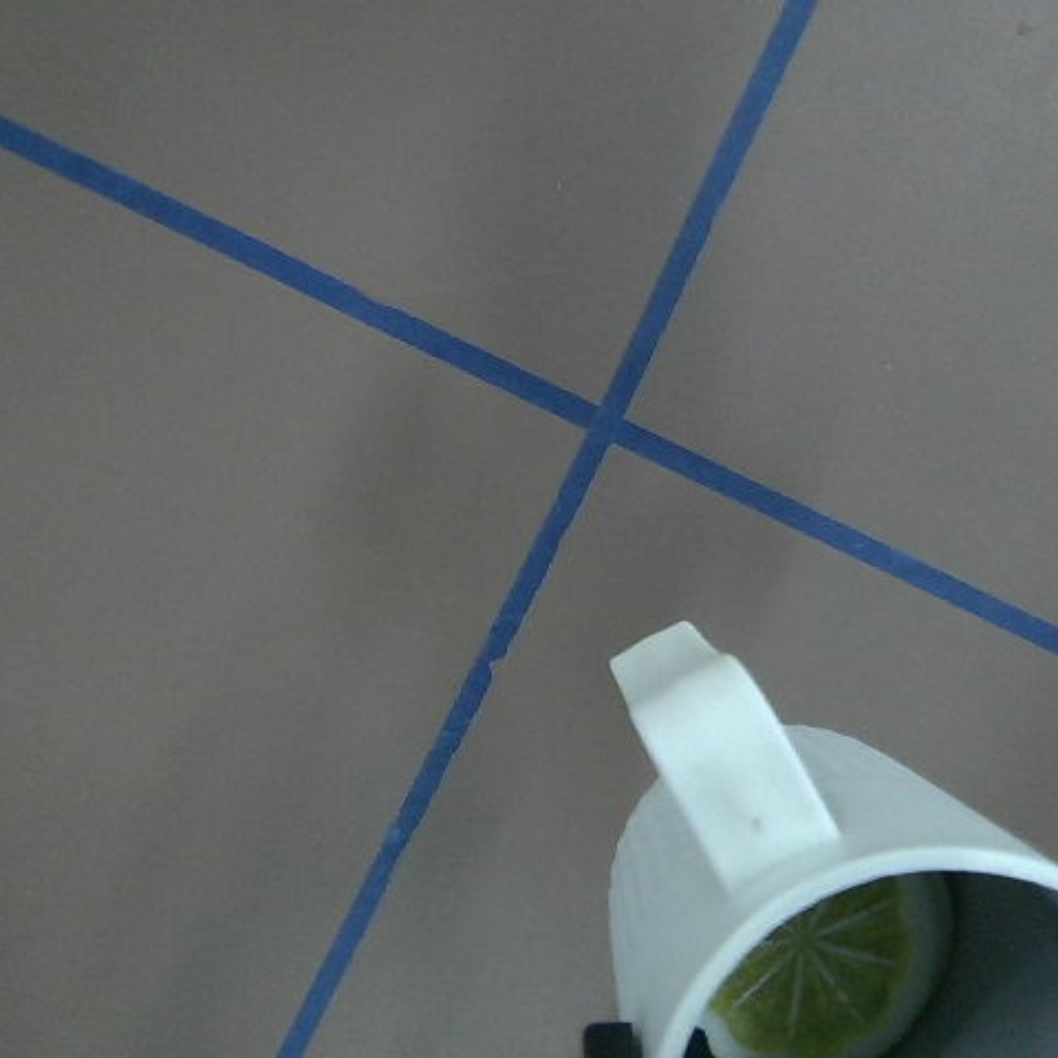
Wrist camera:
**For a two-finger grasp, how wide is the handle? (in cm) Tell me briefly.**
The handle: about 1.8 cm.

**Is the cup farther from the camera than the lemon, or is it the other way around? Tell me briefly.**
the lemon

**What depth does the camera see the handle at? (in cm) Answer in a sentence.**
The camera is 14.7 cm from the handle.

